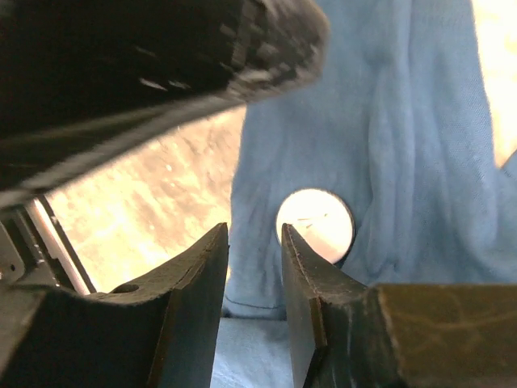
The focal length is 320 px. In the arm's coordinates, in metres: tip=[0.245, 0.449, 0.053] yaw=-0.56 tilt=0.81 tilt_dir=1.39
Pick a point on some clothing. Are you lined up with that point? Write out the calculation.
Clothing: at (390, 133)
Where the gripper would land, going straight down: (274, 219)
Error right in the image ≈ 0.058 m
Error up in the image ≈ 0.045 m
Image right, in the arm's axes = (cos(yaw), sin(yaw)) = (cos(-0.56), sin(-0.56)) = (0.847, -0.531)
Image up, in the arm's axes = (-sin(yaw), cos(yaw)) = (0.531, 0.847)
Move = error right · image right + error up · image up = 0.058 · (0.847, -0.531) + 0.045 · (0.531, 0.847) = (0.073, 0.007) m
New position = tip + move = (0.245, 0.449) + (0.073, 0.007) = (0.318, 0.456) m
Length of the move = √(0.073² + 0.007²) = 0.073 m
Lined up (within 0.02 m)? 0.073 ≥ 0.02, so no
